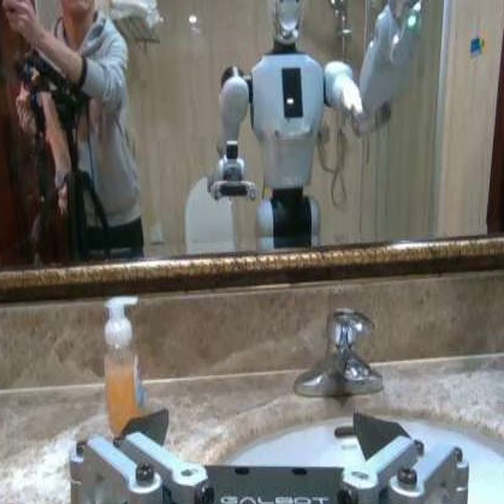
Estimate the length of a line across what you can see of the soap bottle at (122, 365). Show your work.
True size ≈ 4.5 cm
Edge pixels: (104, 367), (137, 365)
Size in pixels = √((137 − 104)² + (367 − 365)²) = 33 px
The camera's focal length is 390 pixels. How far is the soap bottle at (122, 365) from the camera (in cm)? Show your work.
Distance = focal length × true size ÷ size in pixels = 390 × 4.5 ÷ 33 = 53.2 cm
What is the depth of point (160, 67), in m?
2.33
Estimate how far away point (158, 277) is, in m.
0.64
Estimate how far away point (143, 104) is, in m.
2.38
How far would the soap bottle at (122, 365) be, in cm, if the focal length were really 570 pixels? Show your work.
Distance = focal length × true size ÷ size in pixels = 570 × 4.5 ÷ 33 = 77.7 cm
